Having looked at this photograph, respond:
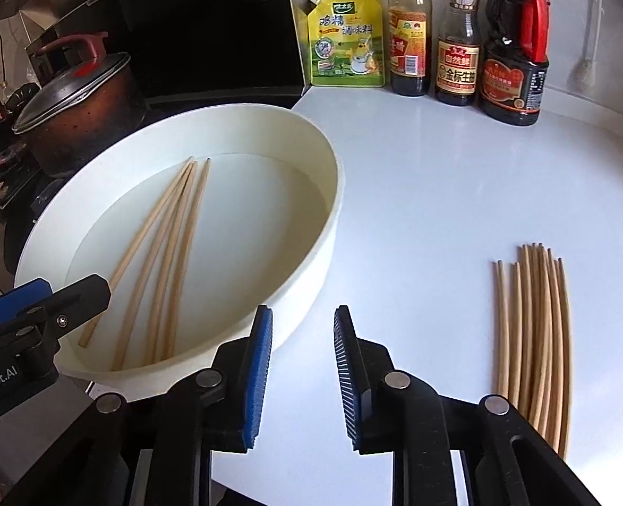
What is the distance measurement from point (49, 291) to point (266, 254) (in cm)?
16.3

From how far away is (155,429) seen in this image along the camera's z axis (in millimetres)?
65

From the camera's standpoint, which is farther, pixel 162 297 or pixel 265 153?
pixel 265 153

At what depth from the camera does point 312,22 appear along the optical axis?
1.443ft

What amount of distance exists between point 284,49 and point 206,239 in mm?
360

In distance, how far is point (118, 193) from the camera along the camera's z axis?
12.73 inches

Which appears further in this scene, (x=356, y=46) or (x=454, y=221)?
(x=356, y=46)

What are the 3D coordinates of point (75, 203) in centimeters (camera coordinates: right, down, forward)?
(-25.0, -5.1, 27.7)

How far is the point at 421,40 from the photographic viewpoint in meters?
0.371

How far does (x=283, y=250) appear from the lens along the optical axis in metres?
0.248

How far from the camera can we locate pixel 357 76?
47.2 centimetres

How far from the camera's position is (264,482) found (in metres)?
0.163

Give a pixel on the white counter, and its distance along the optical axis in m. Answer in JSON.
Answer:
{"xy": [459, 177], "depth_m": 0.314}

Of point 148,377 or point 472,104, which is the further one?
point 472,104

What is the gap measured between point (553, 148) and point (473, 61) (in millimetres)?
163

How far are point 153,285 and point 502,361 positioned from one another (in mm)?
267

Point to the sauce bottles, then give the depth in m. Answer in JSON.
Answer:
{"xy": [459, 35], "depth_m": 0.342}

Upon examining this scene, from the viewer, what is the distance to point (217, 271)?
243 millimetres

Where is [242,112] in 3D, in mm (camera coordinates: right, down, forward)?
(-70, -143, 306)
